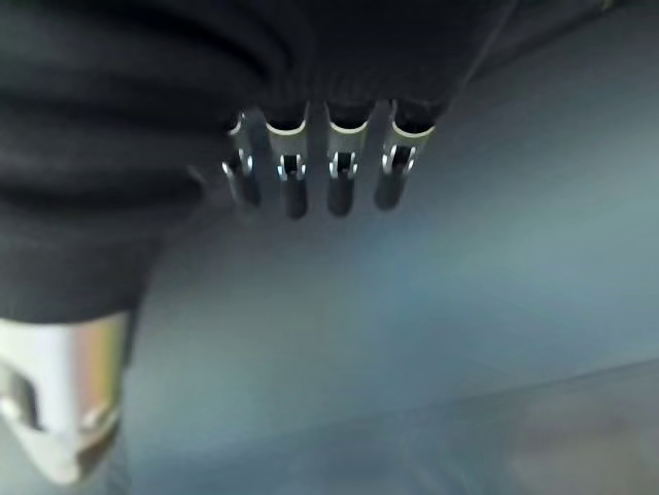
In this picture, how far from the camera is the point at x=28, y=326, in inches?
Answer: 4.3
Is the distance from the camera to the point at x=423, y=19 greater than the distance to the point at x=57, y=311?
Answer: nope
Between the point at x=77, y=30 and the point at x=21, y=293, how far is it, in inches?
Answer: 3.5
What's the depth of the point at x=123, y=356 in this frame, in inches?
Answer: 5.8
Is distance camera to the point at x=21, y=293 smaller than 2.1 inches?
Answer: nope
How far is the point at x=77, y=30 from where the picture was taken, in inches?
Answer: 1.5
